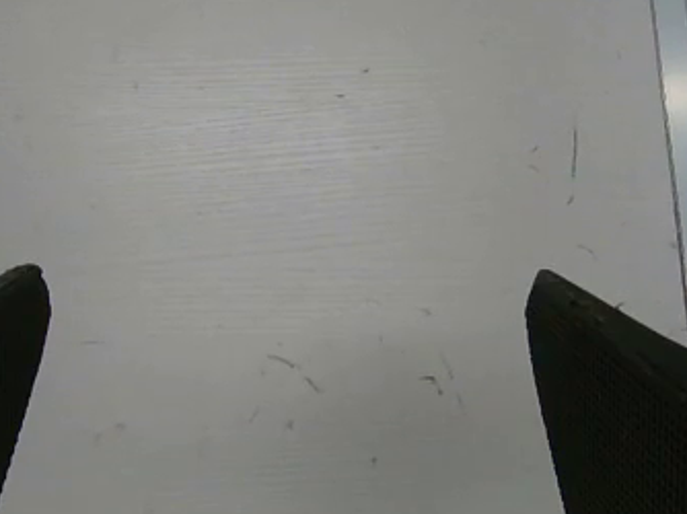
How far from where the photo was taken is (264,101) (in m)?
0.49

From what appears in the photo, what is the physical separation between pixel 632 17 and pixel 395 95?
0.497 ft

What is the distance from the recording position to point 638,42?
0.48m

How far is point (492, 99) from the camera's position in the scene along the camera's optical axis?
48.3cm

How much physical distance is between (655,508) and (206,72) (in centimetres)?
43.8

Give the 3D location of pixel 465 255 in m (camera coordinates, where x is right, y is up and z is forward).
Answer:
(0.071, 0.001, 0.475)

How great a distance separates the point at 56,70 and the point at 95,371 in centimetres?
18.9

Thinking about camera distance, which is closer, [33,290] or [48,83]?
[33,290]

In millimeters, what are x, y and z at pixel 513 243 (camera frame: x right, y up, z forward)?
(99, 8, 475)

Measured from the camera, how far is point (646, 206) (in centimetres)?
47.3

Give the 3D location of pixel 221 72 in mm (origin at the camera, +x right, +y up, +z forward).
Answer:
(-76, 114, 492)

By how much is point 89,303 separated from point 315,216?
0.477 feet

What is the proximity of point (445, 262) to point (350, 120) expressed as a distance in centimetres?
10.2

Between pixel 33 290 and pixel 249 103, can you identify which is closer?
pixel 33 290

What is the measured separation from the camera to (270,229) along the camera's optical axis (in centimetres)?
48.2

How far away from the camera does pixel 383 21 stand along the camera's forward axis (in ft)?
1.61

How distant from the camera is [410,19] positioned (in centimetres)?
48.9

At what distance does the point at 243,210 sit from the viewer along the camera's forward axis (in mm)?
483

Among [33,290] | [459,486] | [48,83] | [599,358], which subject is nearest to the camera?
[599,358]

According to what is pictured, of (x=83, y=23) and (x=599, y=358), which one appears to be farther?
(x=83, y=23)

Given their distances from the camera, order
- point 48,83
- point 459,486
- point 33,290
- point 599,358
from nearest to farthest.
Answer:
point 599,358 < point 33,290 < point 459,486 < point 48,83

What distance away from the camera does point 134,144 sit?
490 mm

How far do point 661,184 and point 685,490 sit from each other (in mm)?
418
